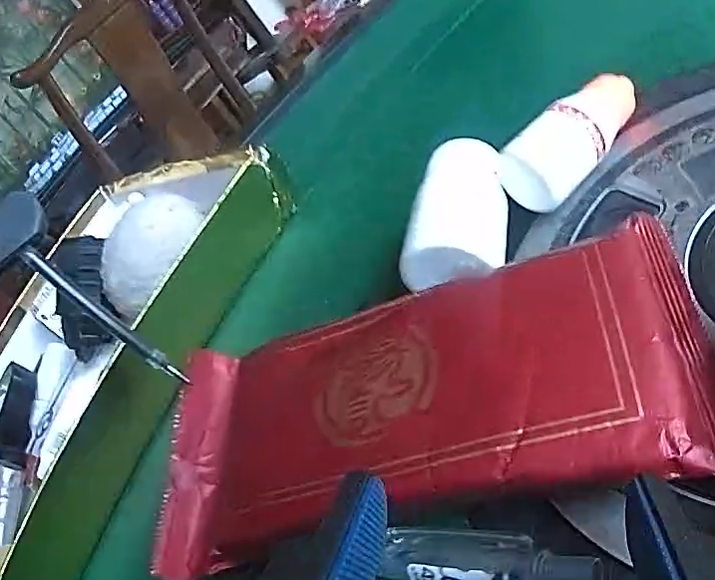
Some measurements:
Measured in 3D, the distance from the spot at pixel [83, 170] to the spot at pixel [705, 570] is 176.2 cm.
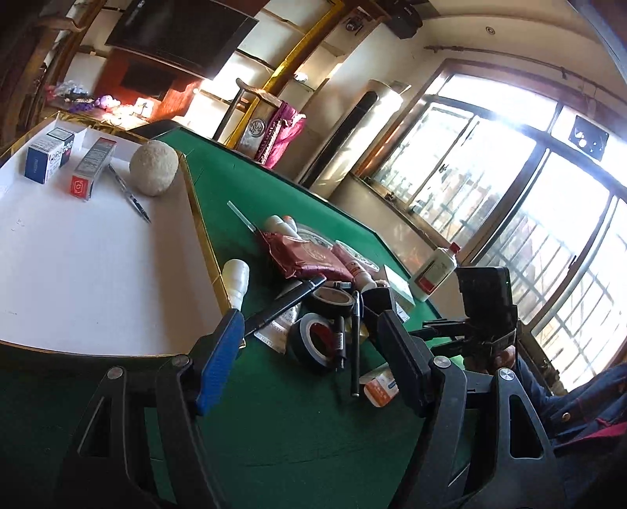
Measured in 3D, the distance from the spot at pixel [146, 80] to the spot at pixel [351, 208] is 227.0 cm.
